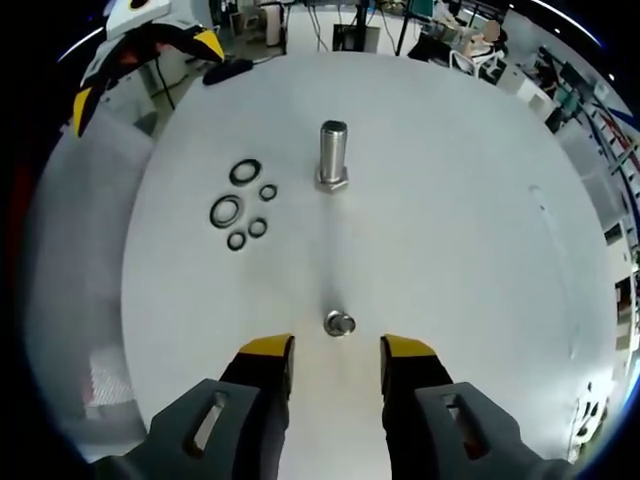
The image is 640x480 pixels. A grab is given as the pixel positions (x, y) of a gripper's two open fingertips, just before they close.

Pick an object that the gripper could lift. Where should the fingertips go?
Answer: [[300, 173], [362, 142]]

